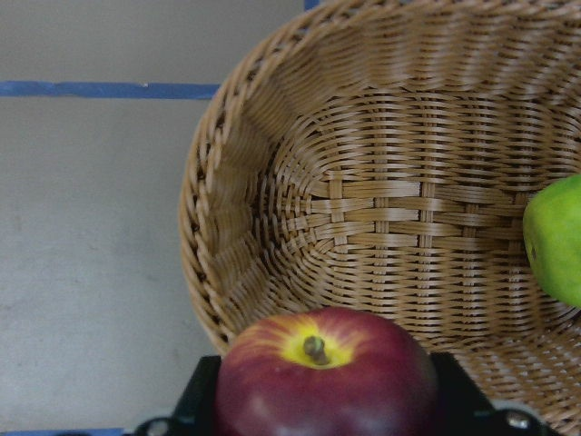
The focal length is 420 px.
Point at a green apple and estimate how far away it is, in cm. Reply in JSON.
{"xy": [551, 220], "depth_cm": 24.6}
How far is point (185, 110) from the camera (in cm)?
27.4
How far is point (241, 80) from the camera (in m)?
0.214
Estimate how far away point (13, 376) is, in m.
0.286
